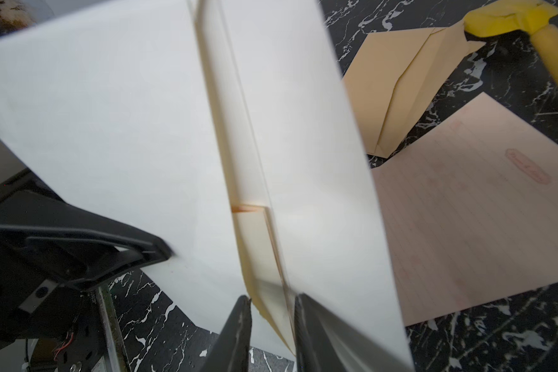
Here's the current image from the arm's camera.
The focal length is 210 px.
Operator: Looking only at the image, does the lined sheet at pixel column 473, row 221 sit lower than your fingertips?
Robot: no
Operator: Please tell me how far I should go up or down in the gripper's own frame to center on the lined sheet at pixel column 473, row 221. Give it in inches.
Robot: down by 0.9 inches
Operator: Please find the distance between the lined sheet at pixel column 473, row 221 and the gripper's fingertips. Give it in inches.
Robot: roughly 7.7 inches
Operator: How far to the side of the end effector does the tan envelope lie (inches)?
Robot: right by 6.6 inches
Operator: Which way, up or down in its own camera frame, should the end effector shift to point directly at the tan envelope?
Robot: up
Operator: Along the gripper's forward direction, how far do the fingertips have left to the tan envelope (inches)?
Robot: roughly 9.5 inches
